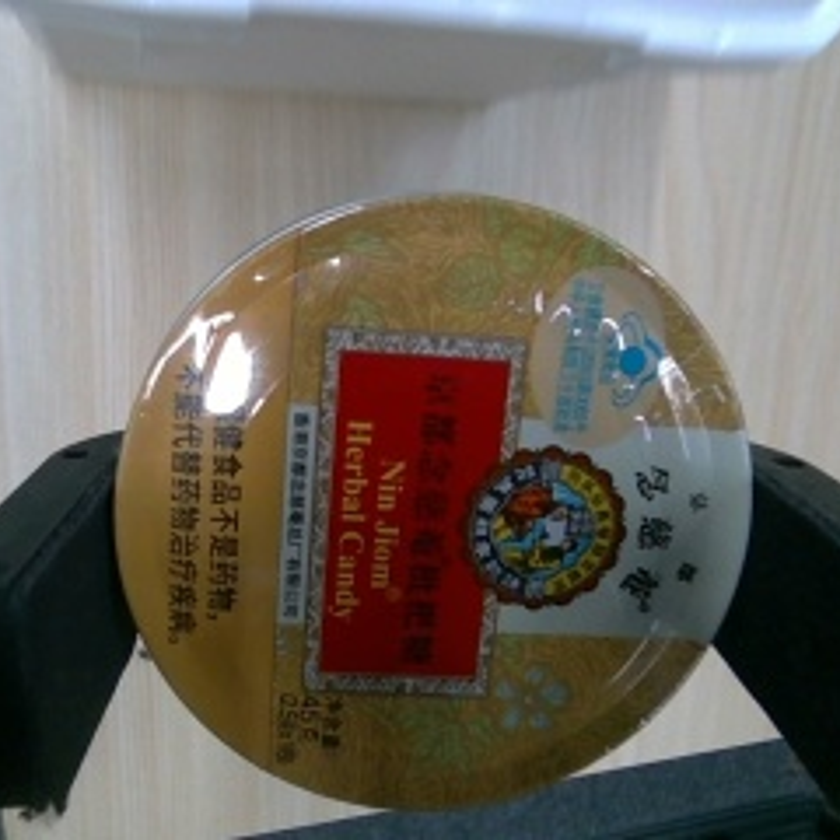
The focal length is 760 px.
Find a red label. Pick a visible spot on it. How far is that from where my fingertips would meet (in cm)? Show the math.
Where the fingertips would meet: at (402, 464), depth ≈ 11.2 cm
Red label: at (421, 404), depth ≈ 7.5 cm
Forward = object depth - fingertip depth = 7.5 - 11.2 = -3.7 cm
Right of the fingertips ≈ -0.1 cm
Down from the fingertips ≈ -0.8 cm
Distance = sqrt(forward^2 + right^2 + down^2) = sqrt((-3.7)^2 + (-0.1)^2 + (-0.8)^2) = 3.8 cm
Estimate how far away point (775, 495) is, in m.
0.081
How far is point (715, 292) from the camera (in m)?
0.312
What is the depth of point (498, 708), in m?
0.080
